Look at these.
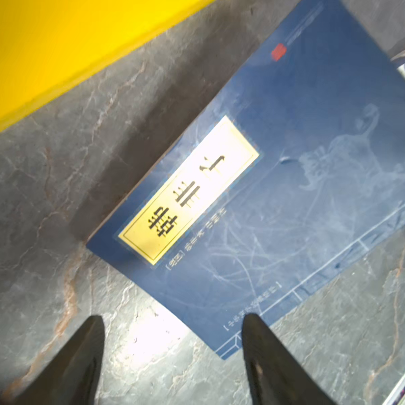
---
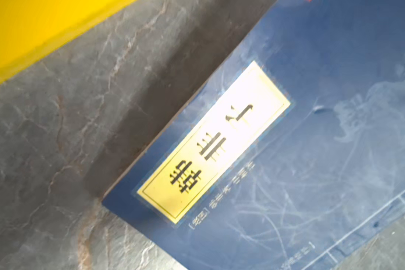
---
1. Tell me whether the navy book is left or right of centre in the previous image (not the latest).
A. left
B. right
B
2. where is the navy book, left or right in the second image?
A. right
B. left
A
